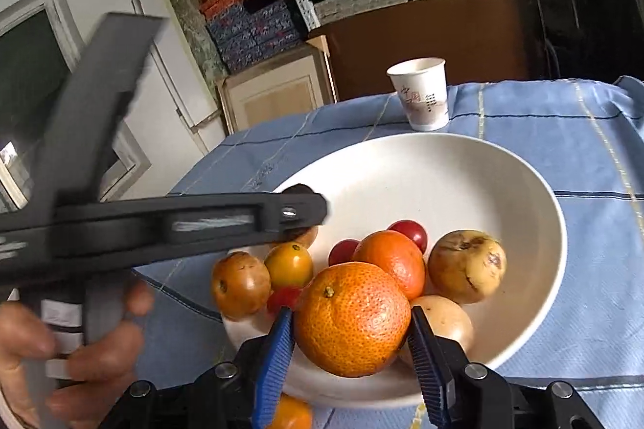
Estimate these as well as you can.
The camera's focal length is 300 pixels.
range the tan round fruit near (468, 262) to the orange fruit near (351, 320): 83 millimetres
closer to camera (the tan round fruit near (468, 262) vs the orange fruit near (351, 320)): the orange fruit
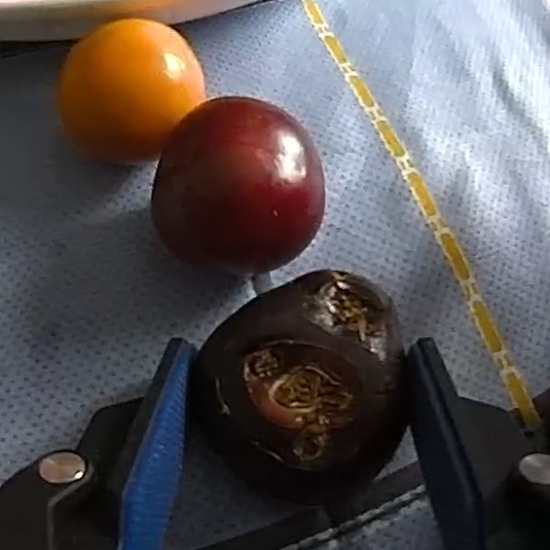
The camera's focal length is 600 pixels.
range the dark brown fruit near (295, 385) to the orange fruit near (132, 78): 79 millimetres
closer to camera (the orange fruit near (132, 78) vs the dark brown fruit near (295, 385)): the dark brown fruit
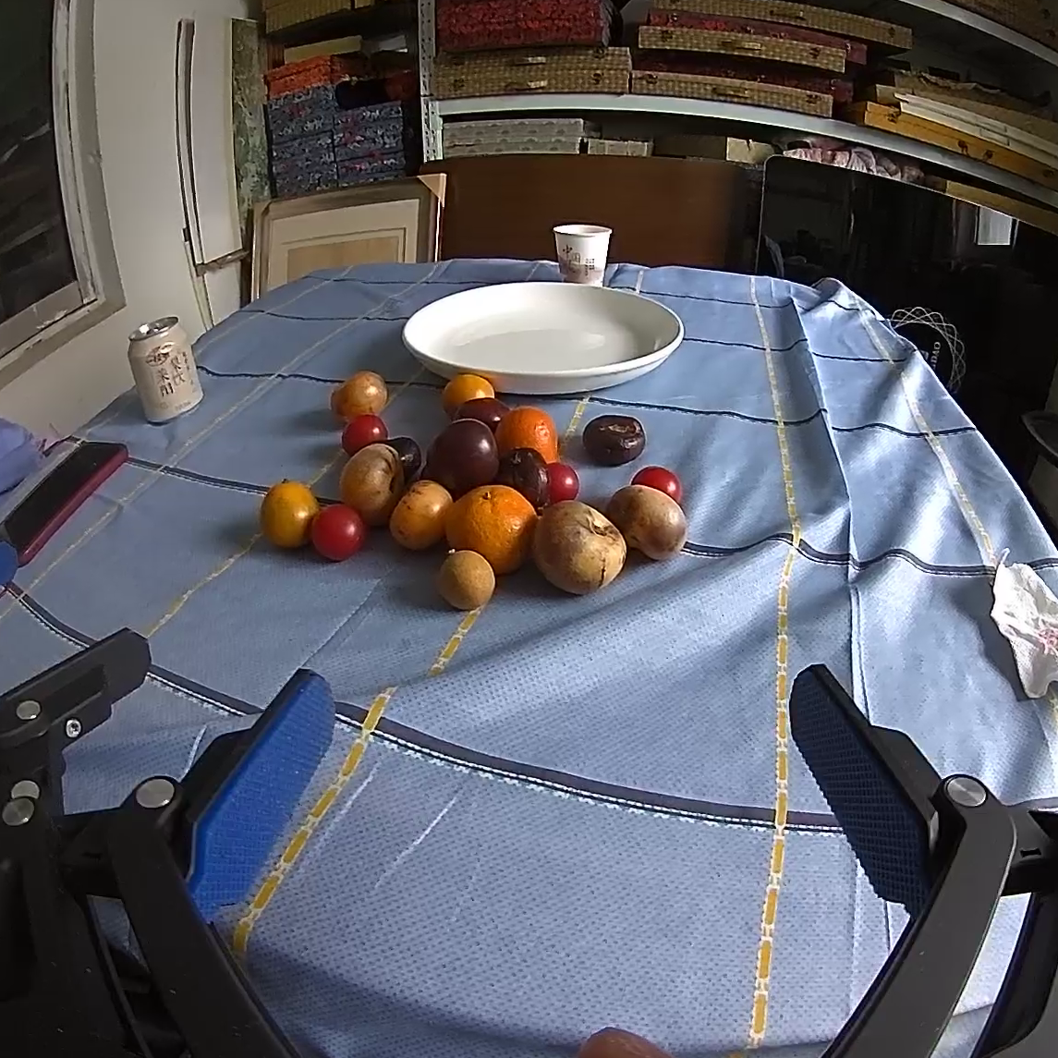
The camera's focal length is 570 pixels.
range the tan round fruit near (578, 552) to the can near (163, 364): 433 millimetres
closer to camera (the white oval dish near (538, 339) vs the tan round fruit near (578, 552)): the tan round fruit
